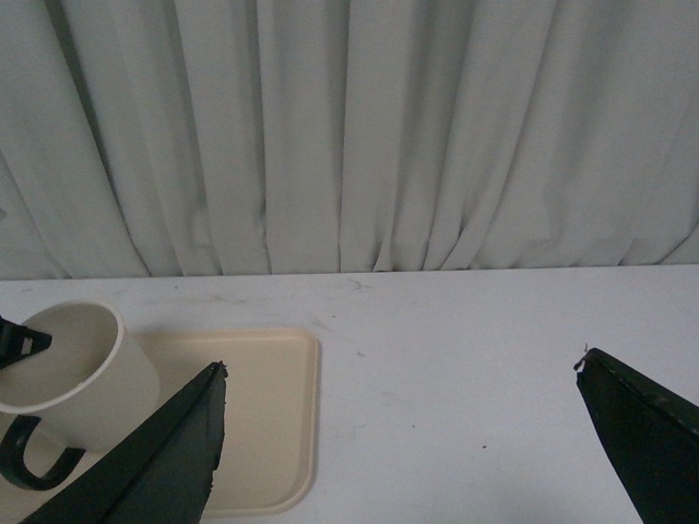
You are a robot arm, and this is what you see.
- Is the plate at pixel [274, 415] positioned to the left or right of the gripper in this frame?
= left
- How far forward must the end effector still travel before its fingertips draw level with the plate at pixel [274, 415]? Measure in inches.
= 8.2
